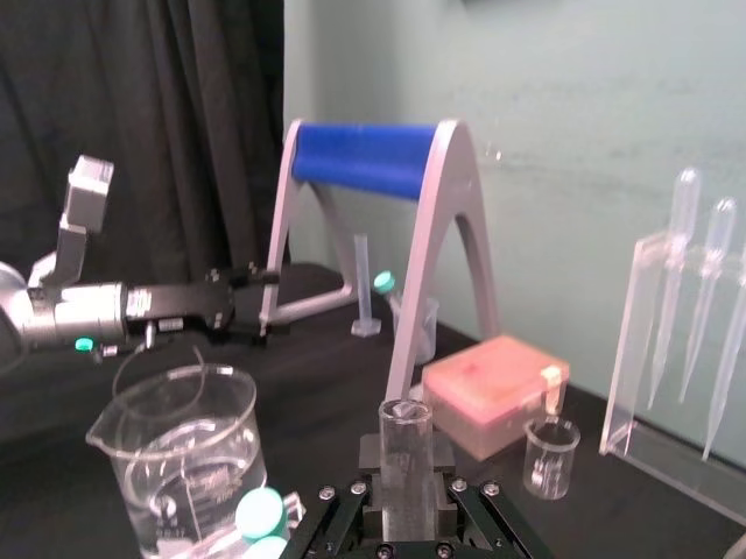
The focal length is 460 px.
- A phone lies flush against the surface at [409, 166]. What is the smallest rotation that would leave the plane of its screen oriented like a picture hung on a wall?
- 19°
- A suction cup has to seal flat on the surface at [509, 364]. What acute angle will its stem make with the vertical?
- 1°
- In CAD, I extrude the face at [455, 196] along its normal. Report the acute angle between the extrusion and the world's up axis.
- 89°
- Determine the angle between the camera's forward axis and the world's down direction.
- 69°
